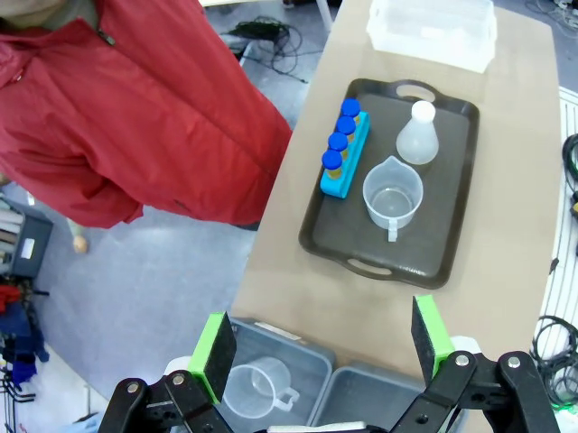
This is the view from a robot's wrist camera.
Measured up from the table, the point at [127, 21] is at 16 inches.
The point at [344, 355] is 0 inches above the table.
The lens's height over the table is 24 inches.
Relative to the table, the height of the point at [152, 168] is 9 inches.
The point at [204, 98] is 8 inches above the table.
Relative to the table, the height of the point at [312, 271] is 0 inches.
